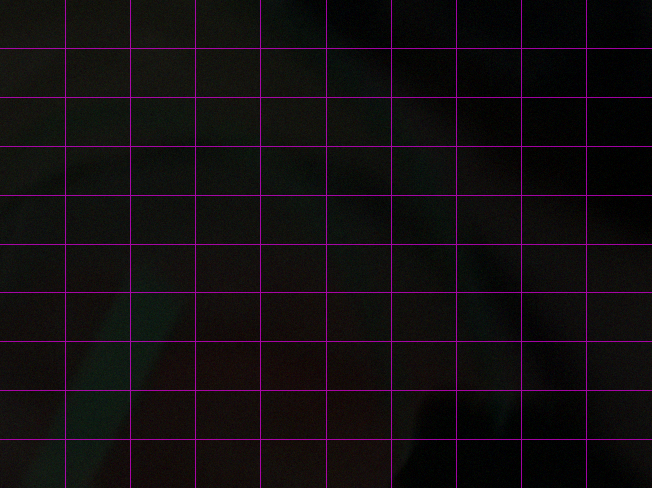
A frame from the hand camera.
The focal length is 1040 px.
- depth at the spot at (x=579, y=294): 8 in
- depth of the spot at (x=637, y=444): 8 in
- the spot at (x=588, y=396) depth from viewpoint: 8 in
